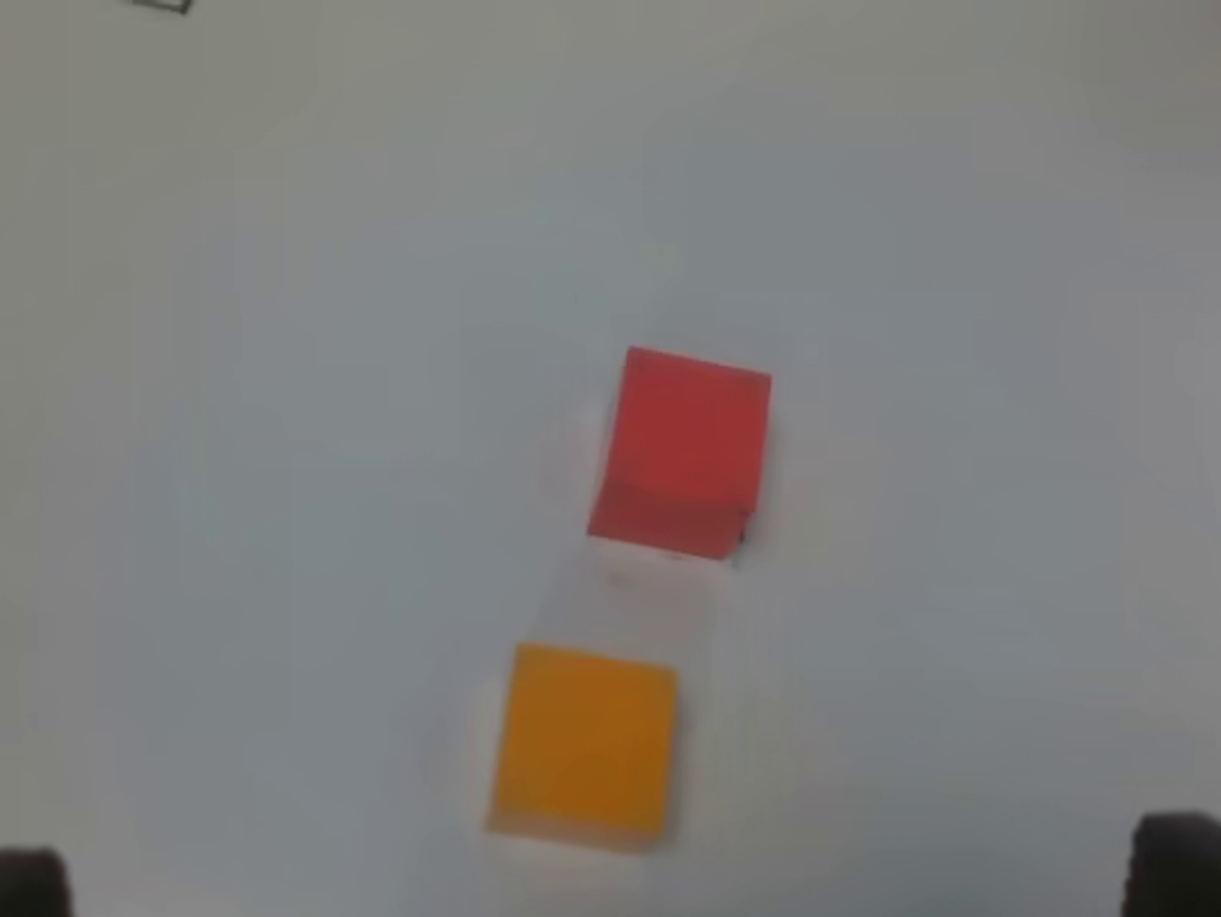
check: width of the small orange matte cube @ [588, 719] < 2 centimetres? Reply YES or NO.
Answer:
NO.
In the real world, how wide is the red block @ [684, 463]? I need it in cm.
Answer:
3.9
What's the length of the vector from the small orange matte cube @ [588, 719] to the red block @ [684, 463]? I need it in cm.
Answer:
7.3
